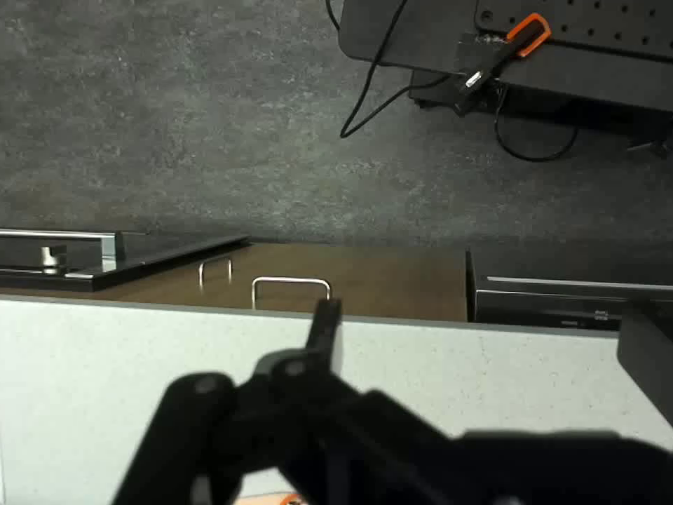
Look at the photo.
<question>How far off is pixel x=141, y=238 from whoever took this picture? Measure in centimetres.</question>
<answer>About 146.2 cm from the camera.</answer>
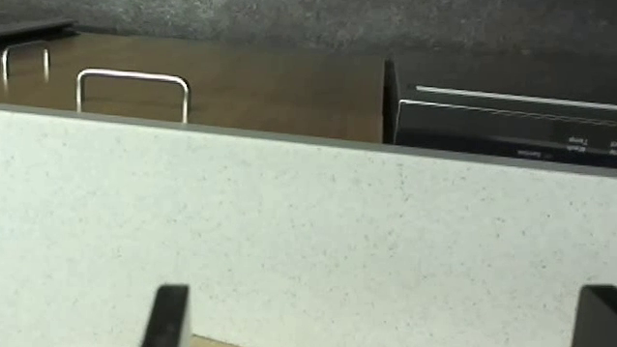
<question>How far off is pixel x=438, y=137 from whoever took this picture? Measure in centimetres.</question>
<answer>About 58.5 cm from the camera.</answer>
